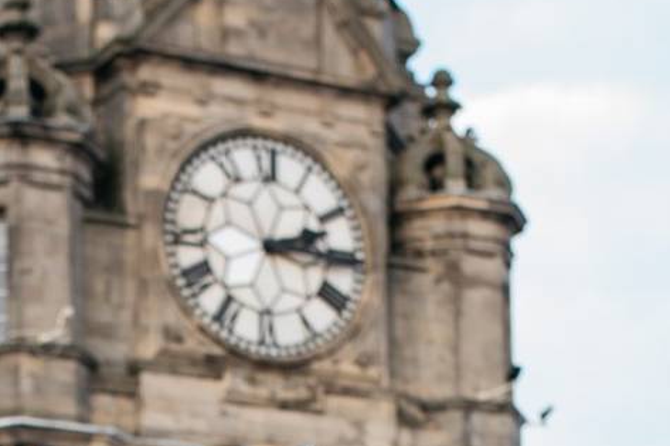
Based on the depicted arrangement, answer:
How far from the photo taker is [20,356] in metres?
53.1

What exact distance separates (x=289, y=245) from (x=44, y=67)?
14.0 feet

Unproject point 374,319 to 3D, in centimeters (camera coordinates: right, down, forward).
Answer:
(57, 137, 5657)

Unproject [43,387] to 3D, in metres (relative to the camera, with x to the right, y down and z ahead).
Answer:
(-3.89, 2.19, 52.93)

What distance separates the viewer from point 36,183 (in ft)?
177

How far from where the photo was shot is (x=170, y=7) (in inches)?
2220

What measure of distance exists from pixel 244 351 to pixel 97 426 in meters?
2.89

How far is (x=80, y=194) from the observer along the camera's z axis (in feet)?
179

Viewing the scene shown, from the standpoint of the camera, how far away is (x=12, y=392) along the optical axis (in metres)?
52.8

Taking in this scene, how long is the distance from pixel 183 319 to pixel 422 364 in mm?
4280

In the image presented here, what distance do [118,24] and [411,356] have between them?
639cm

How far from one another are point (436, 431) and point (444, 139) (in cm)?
468

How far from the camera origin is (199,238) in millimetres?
55202

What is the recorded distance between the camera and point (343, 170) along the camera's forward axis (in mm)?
56912

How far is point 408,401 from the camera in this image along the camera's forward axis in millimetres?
56823

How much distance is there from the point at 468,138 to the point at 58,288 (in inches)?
313

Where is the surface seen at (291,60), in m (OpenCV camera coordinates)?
(-0.63, -2.34, 57.06)

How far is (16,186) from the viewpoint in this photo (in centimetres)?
5399
